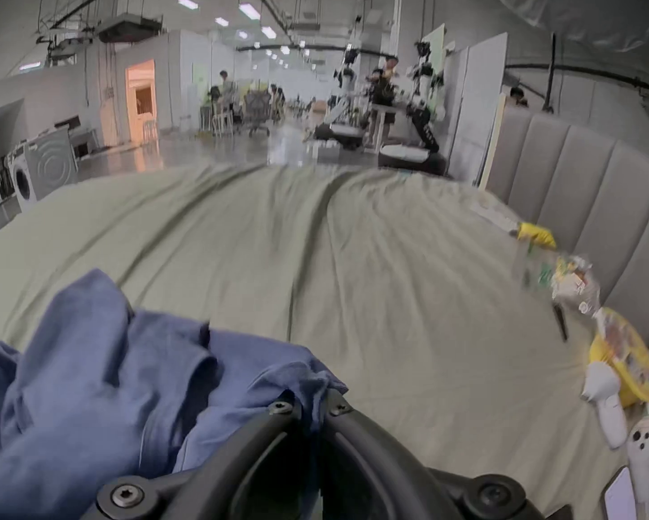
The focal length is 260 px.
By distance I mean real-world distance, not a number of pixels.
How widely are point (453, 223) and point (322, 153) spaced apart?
282.0 centimetres

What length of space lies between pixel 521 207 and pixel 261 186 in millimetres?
778

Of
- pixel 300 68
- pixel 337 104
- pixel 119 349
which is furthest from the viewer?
pixel 300 68

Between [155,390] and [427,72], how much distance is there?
9.101 feet

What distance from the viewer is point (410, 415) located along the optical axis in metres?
0.190

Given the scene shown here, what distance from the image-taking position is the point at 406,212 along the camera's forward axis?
0.547m

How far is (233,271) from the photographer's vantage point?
0.330m

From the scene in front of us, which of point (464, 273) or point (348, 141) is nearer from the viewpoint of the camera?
point (464, 273)

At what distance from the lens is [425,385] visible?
0.709ft

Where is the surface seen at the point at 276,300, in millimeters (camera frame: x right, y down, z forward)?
(-57, 48, 292)

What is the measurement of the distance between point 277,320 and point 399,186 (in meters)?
0.584

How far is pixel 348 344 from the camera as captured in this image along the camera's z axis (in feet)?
0.825

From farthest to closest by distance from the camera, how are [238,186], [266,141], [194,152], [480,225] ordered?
[266,141] > [194,152] > [238,186] > [480,225]

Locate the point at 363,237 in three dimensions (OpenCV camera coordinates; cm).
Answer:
(6.6, -3.8, 43.0)

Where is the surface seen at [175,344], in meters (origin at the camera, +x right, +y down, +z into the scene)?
(-0.126, 0.069, 0.183)

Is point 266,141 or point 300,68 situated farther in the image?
point 300,68

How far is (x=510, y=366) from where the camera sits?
234 mm

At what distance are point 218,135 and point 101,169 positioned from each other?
8.310ft

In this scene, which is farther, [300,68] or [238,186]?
[300,68]

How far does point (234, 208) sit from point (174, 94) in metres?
7.166

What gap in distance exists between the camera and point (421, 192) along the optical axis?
2.238ft

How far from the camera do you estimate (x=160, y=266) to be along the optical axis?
0.324m

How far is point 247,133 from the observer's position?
4869 mm
